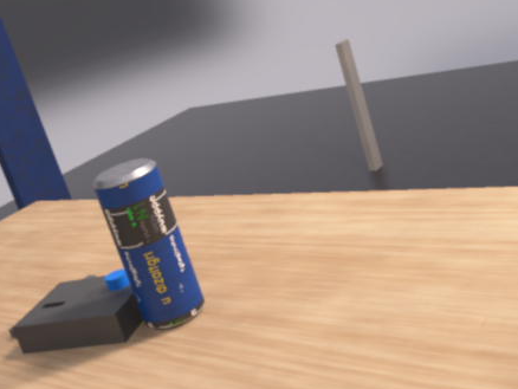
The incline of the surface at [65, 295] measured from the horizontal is 0 deg.
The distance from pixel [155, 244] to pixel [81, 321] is 4 inches.
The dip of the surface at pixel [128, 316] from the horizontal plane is 90 deg.
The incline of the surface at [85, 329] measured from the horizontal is 90 deg.
